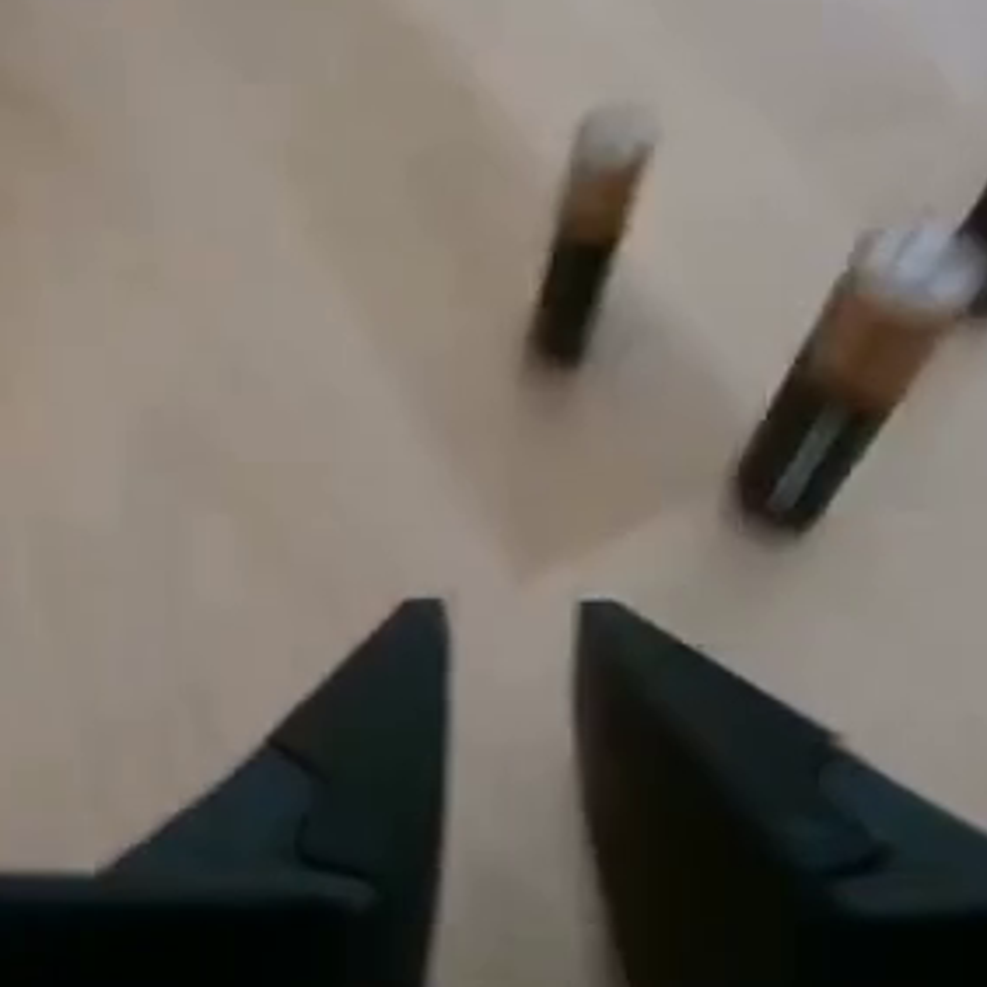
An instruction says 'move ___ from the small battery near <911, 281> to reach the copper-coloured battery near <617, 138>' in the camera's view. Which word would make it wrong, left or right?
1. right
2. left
1. right
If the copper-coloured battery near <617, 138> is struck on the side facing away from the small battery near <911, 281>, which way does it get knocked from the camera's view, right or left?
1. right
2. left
1. right
